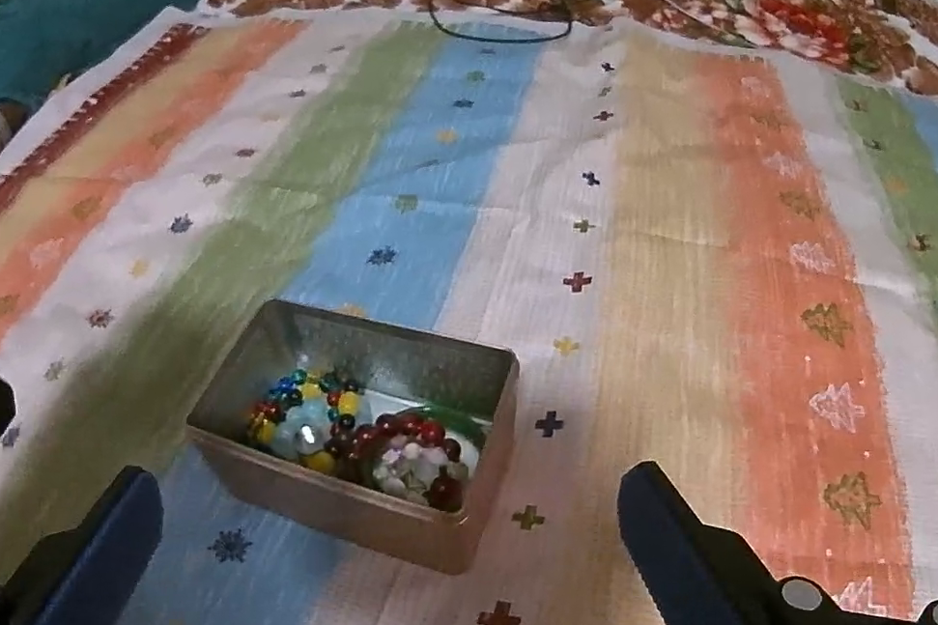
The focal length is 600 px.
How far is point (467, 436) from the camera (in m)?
0.32
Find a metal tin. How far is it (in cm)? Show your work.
Position in the image: (473, 379)
Edges: (317, 529), (387, 324)
Apparent size = sqrt((387 - 317)^2 + (529 - 324)^2) = 217 px
Physical size: about 11.0 cm
Distance from the camera = focal length * physical size / apparent size = 600 * 11.0 / 217 = 30.4 cm
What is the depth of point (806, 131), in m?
0.50
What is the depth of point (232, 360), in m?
0.30
